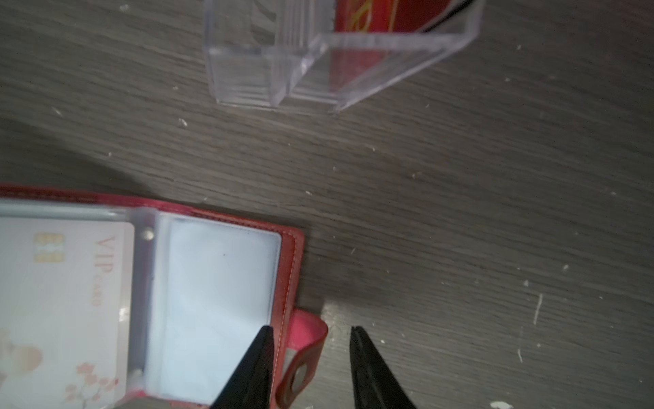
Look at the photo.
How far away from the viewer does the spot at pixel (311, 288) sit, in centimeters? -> 12.2 cm.
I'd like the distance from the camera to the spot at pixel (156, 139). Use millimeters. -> 111 mm.
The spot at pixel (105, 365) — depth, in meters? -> 0.102 m.
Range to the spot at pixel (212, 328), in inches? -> 4.5 in.
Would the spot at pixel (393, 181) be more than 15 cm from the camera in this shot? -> Nope.
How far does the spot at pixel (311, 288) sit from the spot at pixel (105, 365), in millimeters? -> 97 mm.
